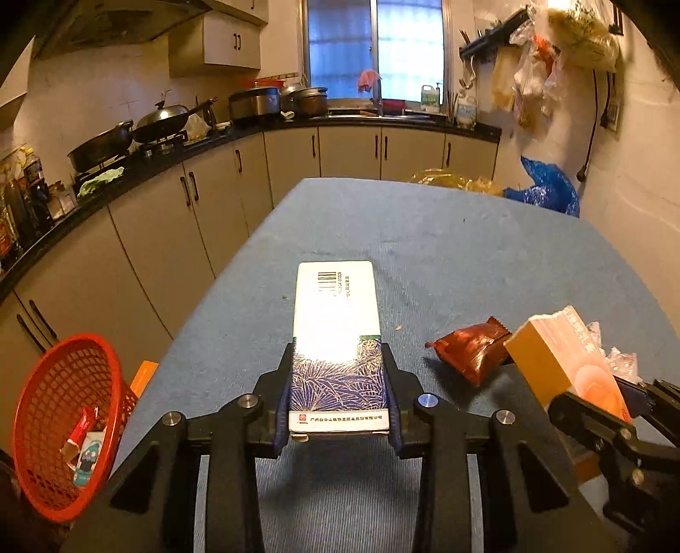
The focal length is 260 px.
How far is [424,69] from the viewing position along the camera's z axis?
1.453 meters

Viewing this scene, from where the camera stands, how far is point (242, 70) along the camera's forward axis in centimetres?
143.4

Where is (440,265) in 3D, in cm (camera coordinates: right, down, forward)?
(11.0, -1.8, 26.6)

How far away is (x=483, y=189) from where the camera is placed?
76.3cm

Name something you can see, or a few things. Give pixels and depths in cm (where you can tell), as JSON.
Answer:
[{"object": "red snack wrapper", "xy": [472, 349], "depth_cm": 14.3}, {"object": "blue table", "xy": [446, 238], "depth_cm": 30.9}, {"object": "red basket", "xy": [64, 421]}]

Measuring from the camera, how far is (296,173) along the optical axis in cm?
154.0

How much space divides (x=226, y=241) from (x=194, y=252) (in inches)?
9.98

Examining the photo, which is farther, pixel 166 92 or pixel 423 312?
pixel 166 92

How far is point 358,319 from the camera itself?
104 mm

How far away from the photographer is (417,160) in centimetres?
135.8

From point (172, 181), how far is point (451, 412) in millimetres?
1061

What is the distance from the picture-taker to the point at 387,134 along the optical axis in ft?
4.264

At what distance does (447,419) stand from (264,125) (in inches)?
67.45

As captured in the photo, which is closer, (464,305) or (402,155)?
(464,305)

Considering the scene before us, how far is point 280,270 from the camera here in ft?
0.849

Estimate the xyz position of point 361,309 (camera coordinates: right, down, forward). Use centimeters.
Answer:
(0.9, 1.1, 10.7)

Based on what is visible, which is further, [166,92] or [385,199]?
[166,92]
